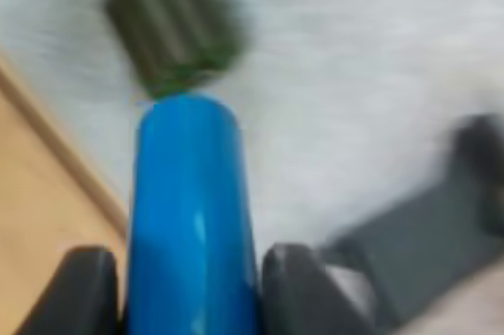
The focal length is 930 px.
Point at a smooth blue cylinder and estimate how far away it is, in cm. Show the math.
Position in the image: (192, 292)
Endpoints: (129, 247), (252, 247)
Apparent span = 252 - 129 = 123 px
True span ≈ 1.5 cm
Depth = focal length * true span / apparent span = 930 * 1.5 / 123 = 11.3 cm
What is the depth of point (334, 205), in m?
0.320
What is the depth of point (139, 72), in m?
0.329
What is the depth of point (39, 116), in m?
0.391
